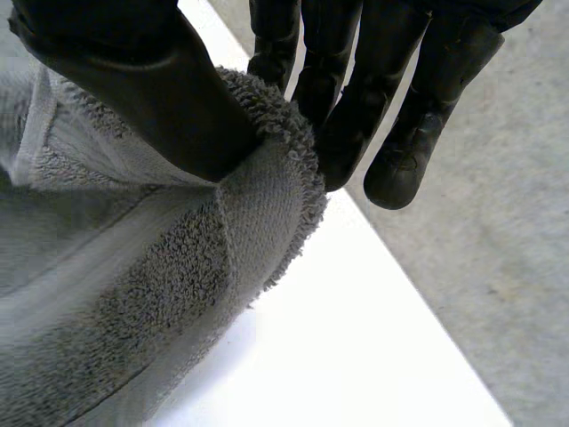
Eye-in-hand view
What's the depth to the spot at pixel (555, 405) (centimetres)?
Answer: Approx. 54.8 cm
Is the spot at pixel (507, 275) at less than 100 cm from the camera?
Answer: Yes
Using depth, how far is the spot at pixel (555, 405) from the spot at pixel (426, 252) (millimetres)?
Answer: Approx. 299 mm
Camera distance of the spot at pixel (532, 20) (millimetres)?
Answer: Approx. 505 mm
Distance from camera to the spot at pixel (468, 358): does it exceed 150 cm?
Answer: No
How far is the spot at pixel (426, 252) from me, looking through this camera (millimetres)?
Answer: Approx. 633 mm
